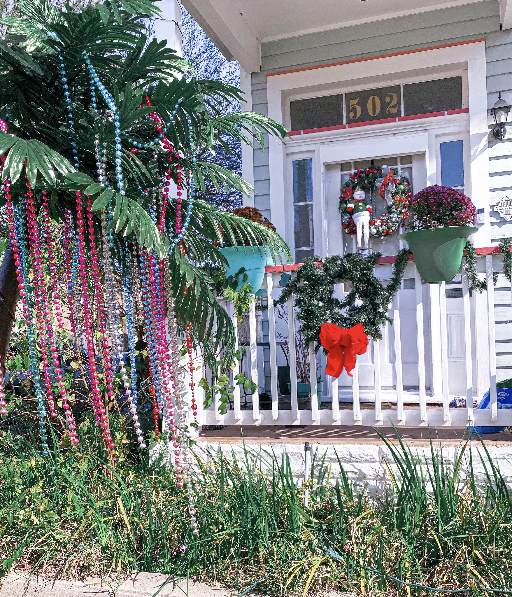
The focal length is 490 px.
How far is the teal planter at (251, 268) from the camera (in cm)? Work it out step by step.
Edges: (219, 250), (269, 250)
True size ~ 27.4 cm
Size in pixels = 269 - 219 = 50 px
Depth = focal length * true size / size in pixels = 490 * 27.4 / 50 = 268.5 cm
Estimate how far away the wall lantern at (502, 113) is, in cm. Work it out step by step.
Edges: (498, 92), (501, 140)
True size ~ 35.3 cm
Size in pixels = sqrt((501 - 498)**2 + (140 - 92)**2) = 48 px
Depth = focal length * true size / size in pixels = 490 * 35.3 / 48 = 360.4 cm
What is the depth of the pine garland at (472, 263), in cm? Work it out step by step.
Edges: (467, 240), (480, 292)
True size ~ 26.8 cm
Size in pixels = sqrt((480 - 467)**2 + (292 - 240)**2) = 54 px
Depth = focal length * true size / size in pixels = 490 * 26.8 / 54 = 243.2 cm
